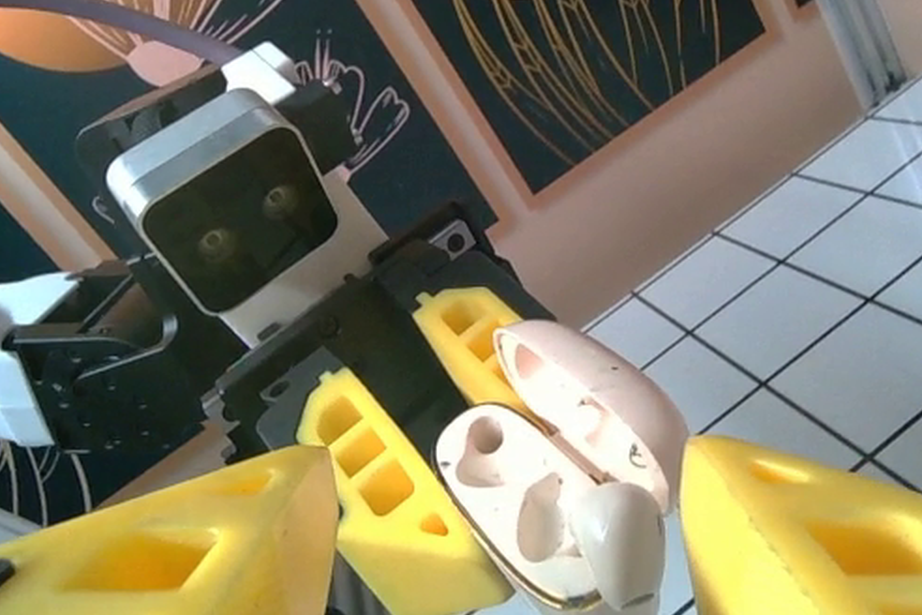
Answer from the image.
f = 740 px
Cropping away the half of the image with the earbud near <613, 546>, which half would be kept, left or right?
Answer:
Left.
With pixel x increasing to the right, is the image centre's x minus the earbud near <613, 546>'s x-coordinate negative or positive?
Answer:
Negative.
